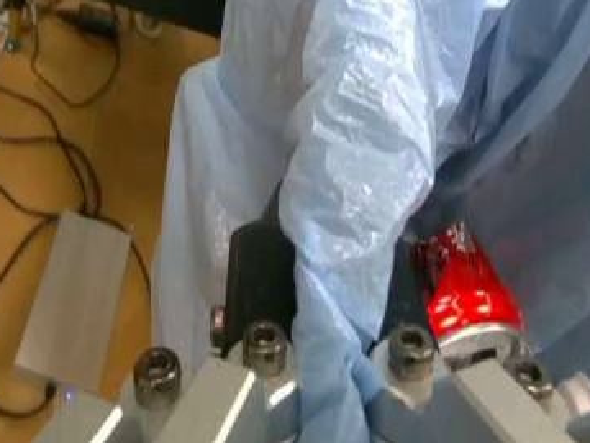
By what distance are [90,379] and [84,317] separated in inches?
3.58

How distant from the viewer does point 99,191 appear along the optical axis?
1.084 m

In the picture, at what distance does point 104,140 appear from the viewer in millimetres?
1149

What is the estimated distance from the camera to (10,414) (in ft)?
2.696

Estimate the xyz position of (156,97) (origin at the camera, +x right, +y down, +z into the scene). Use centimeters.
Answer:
(-33.9, -22.6, 127.8)

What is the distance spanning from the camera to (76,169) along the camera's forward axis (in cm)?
108.1

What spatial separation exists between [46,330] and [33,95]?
450 mm

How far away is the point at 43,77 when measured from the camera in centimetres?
115.2

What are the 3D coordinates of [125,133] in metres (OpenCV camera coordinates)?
(-0.387, -0.149, 1.185)

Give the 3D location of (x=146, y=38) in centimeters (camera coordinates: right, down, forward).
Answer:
(-38.6, -35.5, 135.2)

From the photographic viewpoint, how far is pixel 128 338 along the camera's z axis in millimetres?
967

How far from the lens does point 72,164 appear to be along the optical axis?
3.550 ft

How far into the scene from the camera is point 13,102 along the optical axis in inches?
42.74

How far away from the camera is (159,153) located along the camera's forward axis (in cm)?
120.0
